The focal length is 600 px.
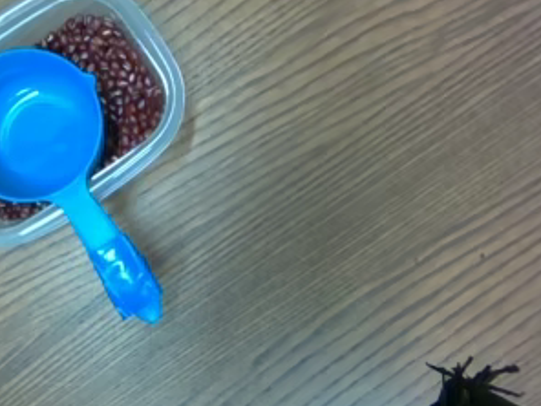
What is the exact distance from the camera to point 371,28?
16.48 inches

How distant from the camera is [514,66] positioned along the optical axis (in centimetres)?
43.3

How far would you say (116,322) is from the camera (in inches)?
15.57

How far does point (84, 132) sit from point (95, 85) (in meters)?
0.04

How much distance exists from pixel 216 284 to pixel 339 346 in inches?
3.61

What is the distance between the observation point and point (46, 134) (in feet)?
1.15

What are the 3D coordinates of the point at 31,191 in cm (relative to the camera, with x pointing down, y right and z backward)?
(-0.7, -13.9, -32.7)

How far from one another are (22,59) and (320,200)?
21.4 cm

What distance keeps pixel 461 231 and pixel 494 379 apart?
10.0 cm

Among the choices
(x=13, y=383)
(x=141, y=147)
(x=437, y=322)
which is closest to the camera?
(x=141, y=147)

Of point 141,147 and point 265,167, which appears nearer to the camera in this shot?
point 141,147

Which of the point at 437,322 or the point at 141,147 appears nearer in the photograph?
the point at 141,147

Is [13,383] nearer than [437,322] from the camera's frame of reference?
Yes

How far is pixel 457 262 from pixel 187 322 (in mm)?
185

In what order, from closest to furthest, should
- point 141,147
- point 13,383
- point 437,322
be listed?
1. point 141,147
2. point 13,383
3. point 437,322

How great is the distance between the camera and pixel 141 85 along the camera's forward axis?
0.35 metres

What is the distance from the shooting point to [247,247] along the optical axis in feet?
1.34

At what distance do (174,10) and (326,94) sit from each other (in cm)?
11.8

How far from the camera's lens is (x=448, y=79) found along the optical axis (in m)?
0.43

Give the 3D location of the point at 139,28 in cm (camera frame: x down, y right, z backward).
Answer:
(-10.0, -7.4, -32.8)

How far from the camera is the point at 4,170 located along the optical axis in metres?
0.34

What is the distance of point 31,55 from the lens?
318 millimetres

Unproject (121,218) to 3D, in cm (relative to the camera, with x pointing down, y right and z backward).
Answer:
(1.1, -10.2, -39.5)
